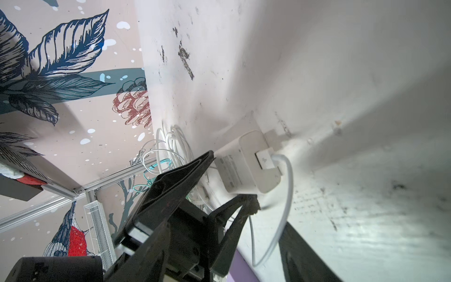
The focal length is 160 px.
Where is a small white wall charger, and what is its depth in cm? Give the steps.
Pixel: (249, 173)
Edge pixels: (236, 139), (259, 193)
Apparent size = sqrt((259 - 236)^2 + (193 - 139)^2) = 59 px
Actual size: about 4.4 cm
Distance from the camera = focal length * actual size / apparent size = 160 * 4.4 / 59 = 11.9 cm
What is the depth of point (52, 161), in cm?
59.8
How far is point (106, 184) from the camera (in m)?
0.857
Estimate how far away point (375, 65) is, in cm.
6.5
